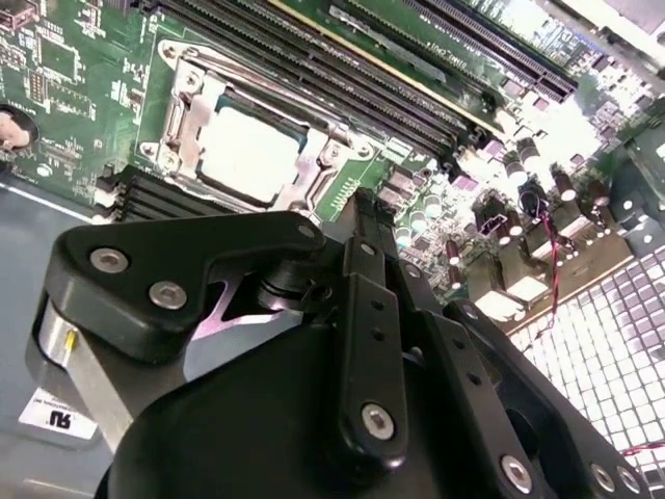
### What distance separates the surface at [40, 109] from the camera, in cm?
Approximately 20.0 centimeters

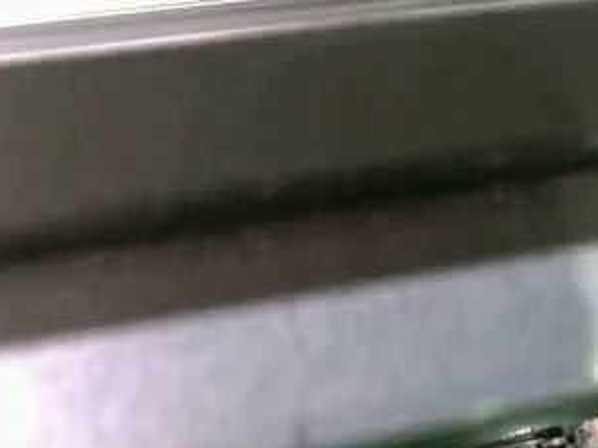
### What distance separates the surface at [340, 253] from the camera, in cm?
Approximately 3.4 centimeters

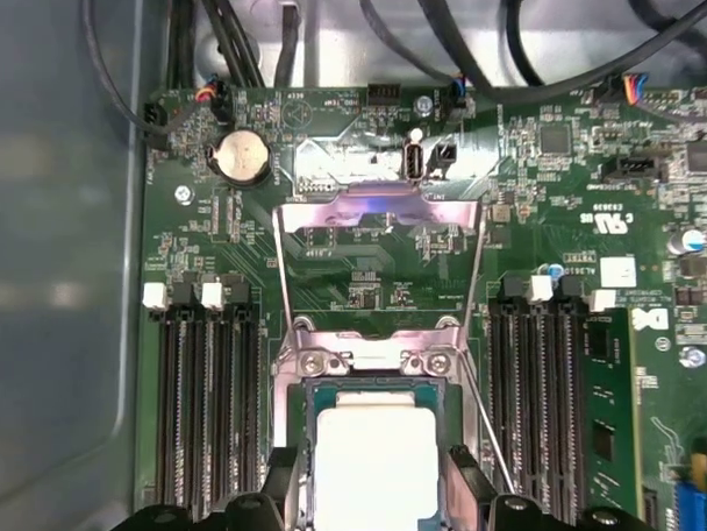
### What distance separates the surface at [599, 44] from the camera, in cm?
Approximately 20.2 centimeters

